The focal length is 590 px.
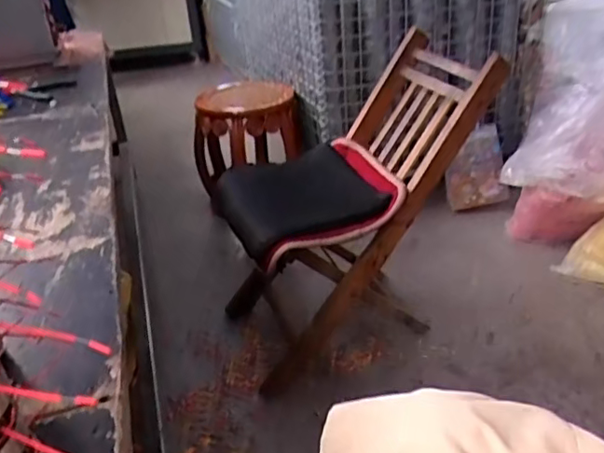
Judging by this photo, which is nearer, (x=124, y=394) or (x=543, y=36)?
(x=124, y=394)

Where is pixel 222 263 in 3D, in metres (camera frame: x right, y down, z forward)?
(-0.256, 0.119, 1.938)

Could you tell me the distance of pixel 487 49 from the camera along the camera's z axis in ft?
5.40

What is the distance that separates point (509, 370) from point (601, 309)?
39.8cm

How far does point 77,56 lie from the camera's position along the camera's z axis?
1.78 metres

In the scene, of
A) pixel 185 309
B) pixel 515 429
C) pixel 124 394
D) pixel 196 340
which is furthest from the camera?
pixel 185 309

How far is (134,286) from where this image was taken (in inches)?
54.03

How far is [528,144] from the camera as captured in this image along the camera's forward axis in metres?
1.46

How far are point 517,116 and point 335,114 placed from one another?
596mm

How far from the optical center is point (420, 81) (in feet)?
4.09

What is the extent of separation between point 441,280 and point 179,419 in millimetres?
715

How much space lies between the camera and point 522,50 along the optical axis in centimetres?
162.4

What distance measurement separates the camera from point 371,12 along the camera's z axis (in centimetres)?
150.9

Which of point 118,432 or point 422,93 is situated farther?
point 422,93

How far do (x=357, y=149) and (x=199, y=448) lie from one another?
70.5 cm

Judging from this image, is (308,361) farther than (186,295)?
No

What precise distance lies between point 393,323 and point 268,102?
2.580 ft

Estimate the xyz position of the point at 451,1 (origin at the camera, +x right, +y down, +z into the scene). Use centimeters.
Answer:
(40.2, -60.6, 157.1)

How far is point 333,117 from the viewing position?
1603 millimetres

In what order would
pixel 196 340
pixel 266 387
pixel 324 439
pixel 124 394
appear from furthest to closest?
1. pixel 196 340
2. pixel 266 387
3. pixel 324 439
4. pixel 124 394

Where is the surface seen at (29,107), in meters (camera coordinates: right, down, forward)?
(-0.580, -0.254, 1.304)

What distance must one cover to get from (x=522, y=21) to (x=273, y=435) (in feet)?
4.21

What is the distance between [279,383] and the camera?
1220mm
